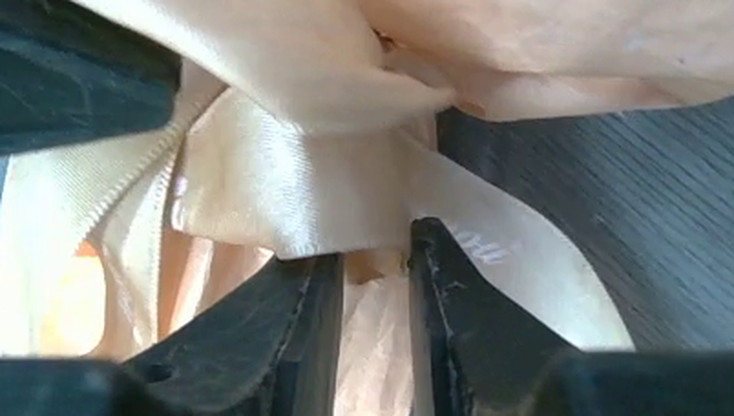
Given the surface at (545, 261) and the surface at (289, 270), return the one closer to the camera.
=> the surface at (289, 270)
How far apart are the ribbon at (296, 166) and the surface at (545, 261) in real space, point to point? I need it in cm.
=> 6.8 cm
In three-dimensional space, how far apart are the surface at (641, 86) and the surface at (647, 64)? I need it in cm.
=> 1.0 cm
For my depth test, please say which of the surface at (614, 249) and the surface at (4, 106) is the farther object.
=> the surface at (614, 249)
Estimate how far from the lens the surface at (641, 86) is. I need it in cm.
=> 10.9 cm
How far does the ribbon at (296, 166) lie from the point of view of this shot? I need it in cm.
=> 11.3 cm
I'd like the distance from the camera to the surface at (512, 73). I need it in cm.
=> 11.1 cm
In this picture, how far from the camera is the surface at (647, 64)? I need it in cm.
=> 10.0 cm
